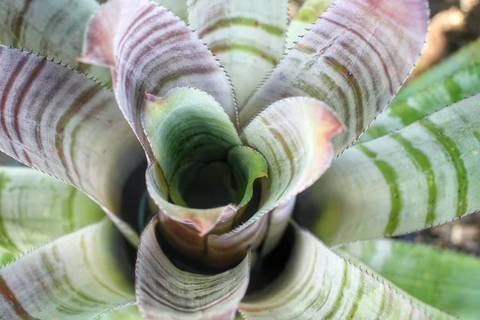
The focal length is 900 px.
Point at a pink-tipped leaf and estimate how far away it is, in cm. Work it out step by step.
Position in the image: (152, 57)
Edges: (91, 21), (236, 111)
Size in pixels = √((236 − 91)² + (111 − 21)²) = 171 px
Real size ≈ 10.7 cm
Distance from the camera = focal length × real size ÷ size in pixels = 900 × 10.7 ÷ 171 = 56.3 cm
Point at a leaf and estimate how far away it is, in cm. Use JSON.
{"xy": [353, 56], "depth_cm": 58.0}
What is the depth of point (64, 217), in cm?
70.5
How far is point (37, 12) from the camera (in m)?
0.65
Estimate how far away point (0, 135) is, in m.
0.55
